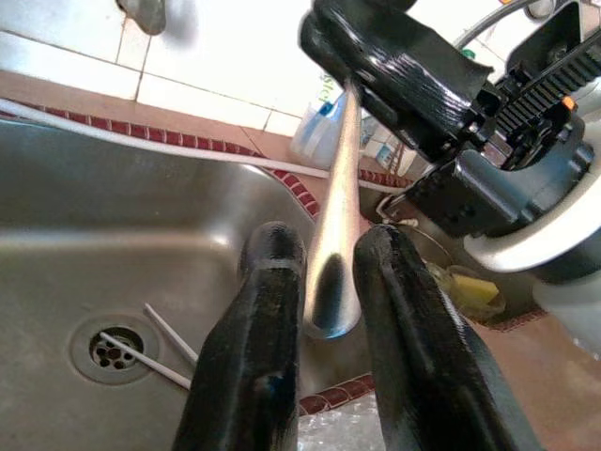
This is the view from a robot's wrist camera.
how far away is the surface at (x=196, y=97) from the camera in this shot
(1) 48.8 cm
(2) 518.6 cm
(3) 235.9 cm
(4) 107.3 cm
1

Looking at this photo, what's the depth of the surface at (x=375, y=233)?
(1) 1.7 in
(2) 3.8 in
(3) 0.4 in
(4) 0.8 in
2

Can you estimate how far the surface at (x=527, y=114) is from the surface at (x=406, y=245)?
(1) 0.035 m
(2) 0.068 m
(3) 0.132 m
2

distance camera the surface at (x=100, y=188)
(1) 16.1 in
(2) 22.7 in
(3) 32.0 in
1

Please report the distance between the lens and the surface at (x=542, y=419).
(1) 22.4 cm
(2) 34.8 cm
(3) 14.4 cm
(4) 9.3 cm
2

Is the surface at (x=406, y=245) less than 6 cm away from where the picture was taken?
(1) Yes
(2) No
2

